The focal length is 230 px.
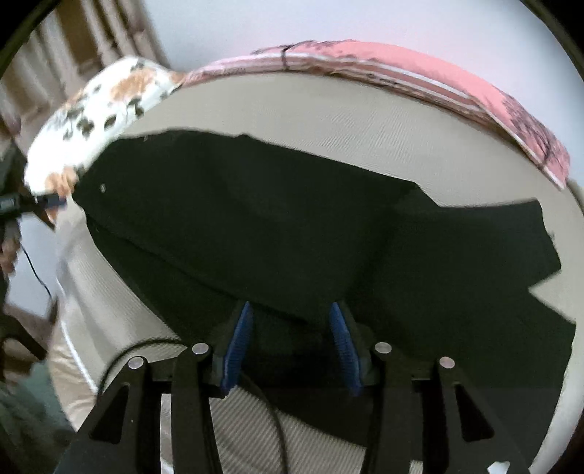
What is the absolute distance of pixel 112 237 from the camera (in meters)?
0.231

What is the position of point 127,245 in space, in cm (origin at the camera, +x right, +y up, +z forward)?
(-19.7, 0.3, 22.3)

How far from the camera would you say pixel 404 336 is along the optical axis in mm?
145

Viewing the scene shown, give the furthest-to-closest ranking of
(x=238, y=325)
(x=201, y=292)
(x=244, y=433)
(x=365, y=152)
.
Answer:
(x=365, y=152) → (x=201, y=292) → (x=244, y=433) → (x=238, y=325)

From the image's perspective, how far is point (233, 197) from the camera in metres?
0.228

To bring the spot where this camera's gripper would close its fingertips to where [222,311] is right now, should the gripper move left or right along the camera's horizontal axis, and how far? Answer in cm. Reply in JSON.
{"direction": "left", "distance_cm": 5.7}

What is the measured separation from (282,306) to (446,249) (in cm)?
15.7

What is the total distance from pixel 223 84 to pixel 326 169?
452mm

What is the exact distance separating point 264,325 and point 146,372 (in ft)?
0.367

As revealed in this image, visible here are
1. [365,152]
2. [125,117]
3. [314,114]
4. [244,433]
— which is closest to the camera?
[244,433]

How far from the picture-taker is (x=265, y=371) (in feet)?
0.497

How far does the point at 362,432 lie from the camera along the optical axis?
4.68 inches

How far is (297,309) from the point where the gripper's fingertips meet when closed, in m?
0.042

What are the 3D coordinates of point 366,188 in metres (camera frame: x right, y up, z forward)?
(0.078, 0.061, 0.215)

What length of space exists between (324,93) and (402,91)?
15.8 centimetres

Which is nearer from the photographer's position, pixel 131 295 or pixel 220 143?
pixel 131 295

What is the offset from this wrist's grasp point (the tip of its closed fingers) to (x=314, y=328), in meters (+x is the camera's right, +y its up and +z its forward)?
(0.017, -0.024, 0.032)

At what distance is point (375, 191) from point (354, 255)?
0.252ft

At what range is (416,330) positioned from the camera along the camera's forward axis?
145 millimetres

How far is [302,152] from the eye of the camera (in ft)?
0.816

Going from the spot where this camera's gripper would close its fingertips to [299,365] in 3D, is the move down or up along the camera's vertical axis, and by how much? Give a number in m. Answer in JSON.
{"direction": "down", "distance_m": 0.051}

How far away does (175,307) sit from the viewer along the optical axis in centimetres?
18.4

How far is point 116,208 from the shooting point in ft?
0.807

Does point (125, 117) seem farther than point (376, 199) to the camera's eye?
Yes

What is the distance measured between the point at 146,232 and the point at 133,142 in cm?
22.2

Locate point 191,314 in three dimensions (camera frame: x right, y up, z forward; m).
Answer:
(-0.086, -0.058, 0.179)

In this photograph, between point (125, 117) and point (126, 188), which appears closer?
point (126, 188)
